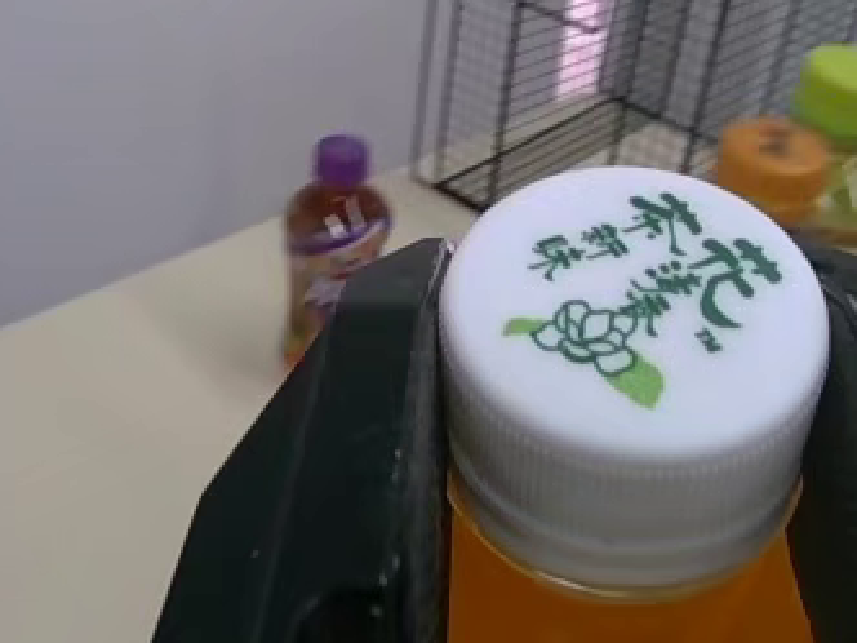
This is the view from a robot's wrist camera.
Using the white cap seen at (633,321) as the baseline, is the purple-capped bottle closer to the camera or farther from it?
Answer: Farther
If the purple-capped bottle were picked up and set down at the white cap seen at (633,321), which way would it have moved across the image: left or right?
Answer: Right
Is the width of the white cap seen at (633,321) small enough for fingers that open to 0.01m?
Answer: No
